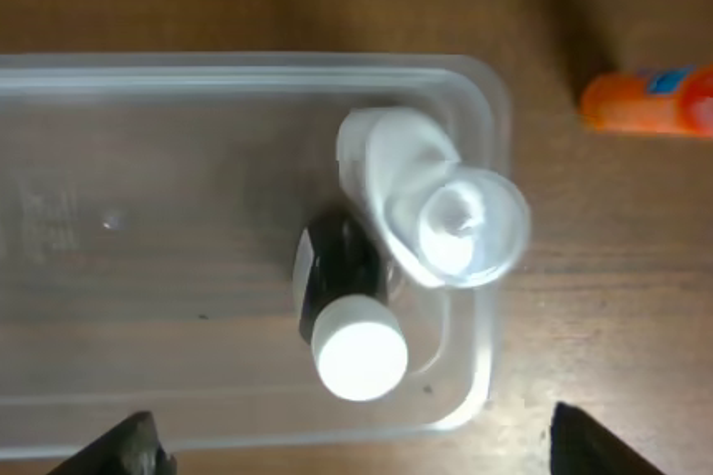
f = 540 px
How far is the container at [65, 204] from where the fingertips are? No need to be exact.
22 cm
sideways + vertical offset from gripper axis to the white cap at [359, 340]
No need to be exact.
1 cm right / 3 cm down
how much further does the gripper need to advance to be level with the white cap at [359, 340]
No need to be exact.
8 cm
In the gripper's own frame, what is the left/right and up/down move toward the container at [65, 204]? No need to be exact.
13 cm left / 2 cm down
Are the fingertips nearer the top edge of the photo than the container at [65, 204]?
no
